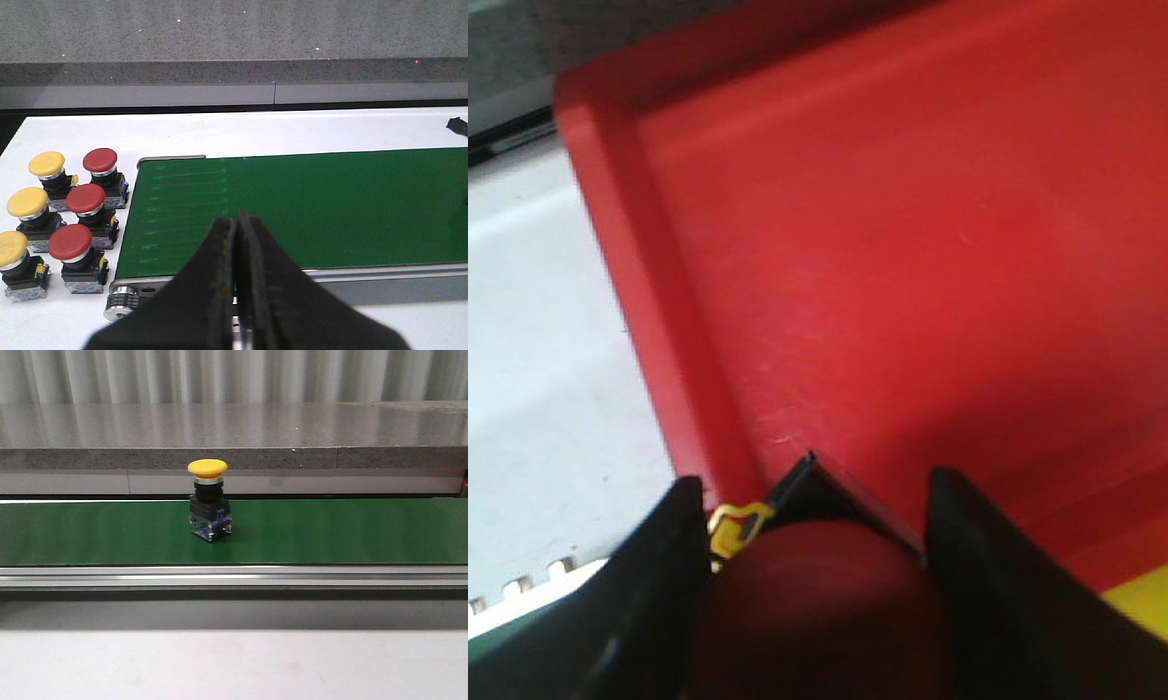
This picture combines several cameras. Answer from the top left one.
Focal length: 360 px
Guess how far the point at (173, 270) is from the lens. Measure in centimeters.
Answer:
Close to 31.4 centimeters.
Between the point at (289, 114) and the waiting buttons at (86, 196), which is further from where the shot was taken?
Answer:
Probably the point at (289, 114).
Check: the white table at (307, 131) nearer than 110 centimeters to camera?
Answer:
yes
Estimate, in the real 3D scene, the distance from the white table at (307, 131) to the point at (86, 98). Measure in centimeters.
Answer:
The distance is about 36.0 centimeters.
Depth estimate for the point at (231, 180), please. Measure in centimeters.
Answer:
Its depth is about 39.2 centimeters.
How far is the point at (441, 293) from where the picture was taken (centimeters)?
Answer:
Close to 35.0 centimeters.
